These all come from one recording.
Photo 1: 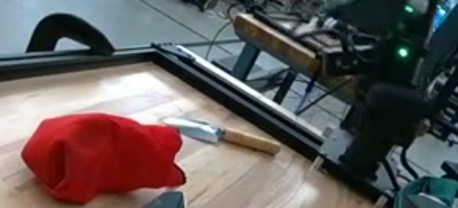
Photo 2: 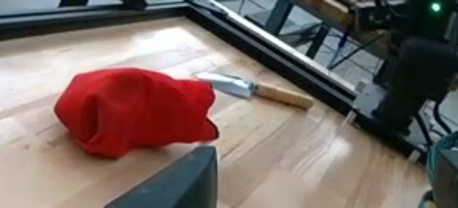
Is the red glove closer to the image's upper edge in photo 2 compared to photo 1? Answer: Yes
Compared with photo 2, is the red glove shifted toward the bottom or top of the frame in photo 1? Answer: Bottom
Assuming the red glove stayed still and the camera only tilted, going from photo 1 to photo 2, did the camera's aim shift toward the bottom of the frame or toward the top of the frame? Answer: Toward the bottom of the frame
